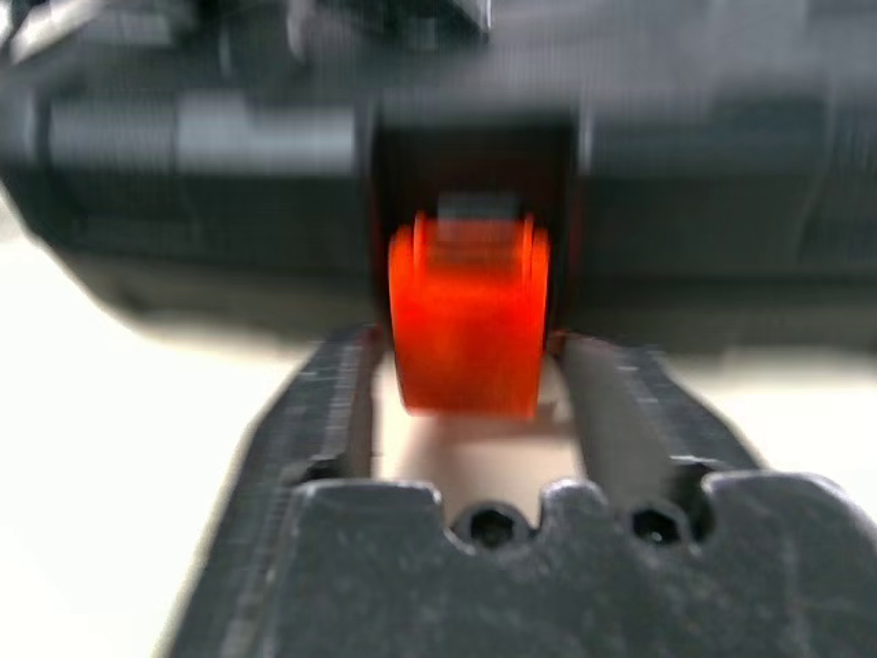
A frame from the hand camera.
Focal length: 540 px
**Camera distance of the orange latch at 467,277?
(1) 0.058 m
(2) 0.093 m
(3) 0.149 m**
(2) 0.093 m

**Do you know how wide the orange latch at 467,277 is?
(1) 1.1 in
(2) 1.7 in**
(1) 1.1 in

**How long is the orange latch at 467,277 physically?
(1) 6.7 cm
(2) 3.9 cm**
(2) 3.9 cm

